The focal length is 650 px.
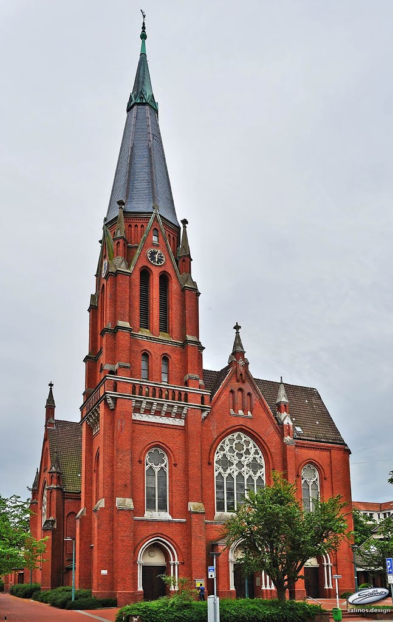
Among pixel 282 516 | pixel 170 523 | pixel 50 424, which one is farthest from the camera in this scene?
pixel 50 424

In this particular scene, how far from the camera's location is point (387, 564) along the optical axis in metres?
26.3

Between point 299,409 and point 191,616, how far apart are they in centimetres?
2901

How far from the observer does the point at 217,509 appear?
46125 millimetres

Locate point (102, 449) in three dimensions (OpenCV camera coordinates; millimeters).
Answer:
(-6224, 9136, 42906)

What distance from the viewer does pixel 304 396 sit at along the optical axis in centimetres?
5875

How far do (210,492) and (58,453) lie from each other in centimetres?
2169

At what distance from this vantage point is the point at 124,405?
143 ft

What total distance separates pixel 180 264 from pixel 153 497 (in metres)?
18.5

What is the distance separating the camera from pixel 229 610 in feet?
102

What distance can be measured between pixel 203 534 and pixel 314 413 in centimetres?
1783

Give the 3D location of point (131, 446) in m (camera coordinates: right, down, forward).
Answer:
(-4.34, 9.07, 43.34)

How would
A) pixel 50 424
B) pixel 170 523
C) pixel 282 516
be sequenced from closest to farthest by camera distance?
1. pixel 282 516
2. pixel 170 523
3. pixel 50 424

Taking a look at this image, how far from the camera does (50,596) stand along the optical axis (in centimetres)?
4725

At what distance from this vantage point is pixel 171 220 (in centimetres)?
5416

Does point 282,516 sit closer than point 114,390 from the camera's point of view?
Yes

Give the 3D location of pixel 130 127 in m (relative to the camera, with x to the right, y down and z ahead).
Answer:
(-5.95, -16.46, 58.34)

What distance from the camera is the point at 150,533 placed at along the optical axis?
42250 mm

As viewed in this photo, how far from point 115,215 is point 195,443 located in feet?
64.9

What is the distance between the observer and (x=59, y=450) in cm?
6319

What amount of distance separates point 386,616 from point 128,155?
1566 inches

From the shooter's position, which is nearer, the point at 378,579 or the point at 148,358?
the point at 148,358

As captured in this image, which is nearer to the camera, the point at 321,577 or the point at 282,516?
the point at 282,516
